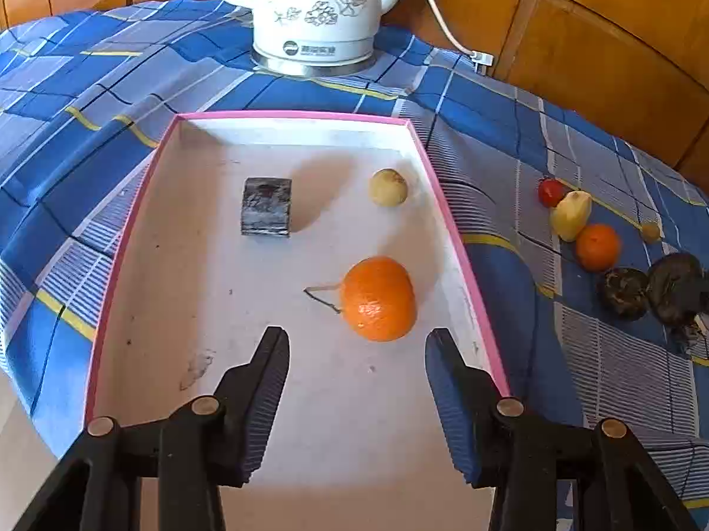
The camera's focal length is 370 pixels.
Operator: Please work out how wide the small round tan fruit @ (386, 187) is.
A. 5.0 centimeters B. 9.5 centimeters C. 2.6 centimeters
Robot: C. 2.6 centimeters
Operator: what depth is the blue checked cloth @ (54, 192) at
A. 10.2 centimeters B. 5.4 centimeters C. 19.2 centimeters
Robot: C. 19.2 centimeters
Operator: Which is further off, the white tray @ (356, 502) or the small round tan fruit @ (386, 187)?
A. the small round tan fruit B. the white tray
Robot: A. the small round tan fruit
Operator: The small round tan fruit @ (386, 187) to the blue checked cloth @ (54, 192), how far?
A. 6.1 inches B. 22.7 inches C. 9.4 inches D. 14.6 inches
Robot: C. 9.4 inches
